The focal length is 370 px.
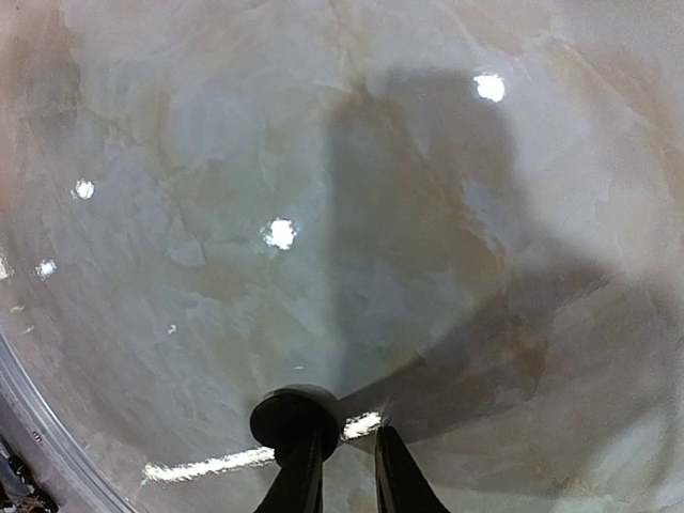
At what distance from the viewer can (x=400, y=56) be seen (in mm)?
65

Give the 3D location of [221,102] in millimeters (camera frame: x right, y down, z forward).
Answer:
(-29, -36, 78)

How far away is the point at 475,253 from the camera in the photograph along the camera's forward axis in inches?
2.87

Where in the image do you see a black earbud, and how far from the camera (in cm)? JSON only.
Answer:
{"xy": [286, 415], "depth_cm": 9.7}

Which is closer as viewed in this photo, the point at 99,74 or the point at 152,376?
the point at 99,74

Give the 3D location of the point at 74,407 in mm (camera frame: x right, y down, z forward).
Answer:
(-158, 90, 161)

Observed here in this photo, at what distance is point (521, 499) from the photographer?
0.296 ft

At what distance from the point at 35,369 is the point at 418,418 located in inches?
9.11

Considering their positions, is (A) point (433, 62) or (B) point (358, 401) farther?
(B) point (358, 401)

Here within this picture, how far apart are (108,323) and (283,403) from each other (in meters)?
0.077

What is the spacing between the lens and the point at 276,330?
0.307 feet

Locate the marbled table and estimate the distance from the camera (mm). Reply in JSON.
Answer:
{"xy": [214, 160], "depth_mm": 83}

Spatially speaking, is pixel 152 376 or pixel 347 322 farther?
pixel 152 376

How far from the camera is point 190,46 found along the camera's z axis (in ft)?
0.248

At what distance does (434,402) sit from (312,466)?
0.035 meters

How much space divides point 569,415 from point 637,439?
0.030 metres

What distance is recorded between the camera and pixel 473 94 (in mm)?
63

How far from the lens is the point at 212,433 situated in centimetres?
11.9

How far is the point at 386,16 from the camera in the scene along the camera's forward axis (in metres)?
0.063
